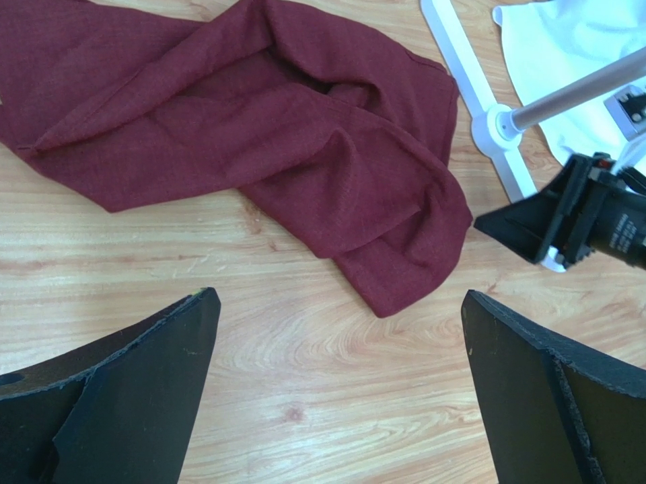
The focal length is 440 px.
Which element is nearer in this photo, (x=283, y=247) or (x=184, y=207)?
(x=184, y=207)

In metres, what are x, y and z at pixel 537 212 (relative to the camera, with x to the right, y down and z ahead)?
(0.192, -0.026, 0.380)

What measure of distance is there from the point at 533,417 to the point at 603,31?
2.144 feet

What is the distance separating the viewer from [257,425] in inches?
13.71

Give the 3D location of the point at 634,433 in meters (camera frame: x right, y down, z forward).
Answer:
(0.045, 0.028, 0.060)

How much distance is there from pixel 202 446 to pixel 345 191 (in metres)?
0.23

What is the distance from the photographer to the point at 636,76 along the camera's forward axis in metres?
0.37

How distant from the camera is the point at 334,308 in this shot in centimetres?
39.4

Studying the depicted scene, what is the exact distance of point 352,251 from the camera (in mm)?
391

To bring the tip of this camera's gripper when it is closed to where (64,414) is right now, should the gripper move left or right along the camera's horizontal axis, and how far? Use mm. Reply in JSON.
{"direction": "left", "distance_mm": 46}

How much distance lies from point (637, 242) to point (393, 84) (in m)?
0.26

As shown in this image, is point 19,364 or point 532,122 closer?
point 19,364

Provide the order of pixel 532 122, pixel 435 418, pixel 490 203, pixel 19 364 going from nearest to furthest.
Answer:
pixel 19 364
pixel 435 418
pixel 532 122
pixel 490 203

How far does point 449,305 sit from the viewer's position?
0.46 meters

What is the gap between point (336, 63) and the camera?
394mm

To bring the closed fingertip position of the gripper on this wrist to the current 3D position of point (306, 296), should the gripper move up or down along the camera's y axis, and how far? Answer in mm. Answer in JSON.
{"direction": "down", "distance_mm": 27}

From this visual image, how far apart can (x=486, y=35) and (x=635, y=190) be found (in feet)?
0.99

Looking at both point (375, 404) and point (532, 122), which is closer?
point (375, 404)

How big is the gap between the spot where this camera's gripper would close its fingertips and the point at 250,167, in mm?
209

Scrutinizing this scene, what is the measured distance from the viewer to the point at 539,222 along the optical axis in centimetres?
38.2

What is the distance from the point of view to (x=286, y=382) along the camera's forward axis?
365 millimetres

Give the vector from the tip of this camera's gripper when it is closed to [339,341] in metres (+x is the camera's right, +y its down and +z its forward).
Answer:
(0.009, 0.069, 0.243)

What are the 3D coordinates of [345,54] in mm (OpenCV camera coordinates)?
(21, -171, 397)

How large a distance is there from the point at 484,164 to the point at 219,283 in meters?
0.34

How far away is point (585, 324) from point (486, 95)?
1.053 ft

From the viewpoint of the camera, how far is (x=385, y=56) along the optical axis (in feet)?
1.42

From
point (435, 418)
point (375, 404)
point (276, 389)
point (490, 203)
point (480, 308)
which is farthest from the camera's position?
point (490, 203)
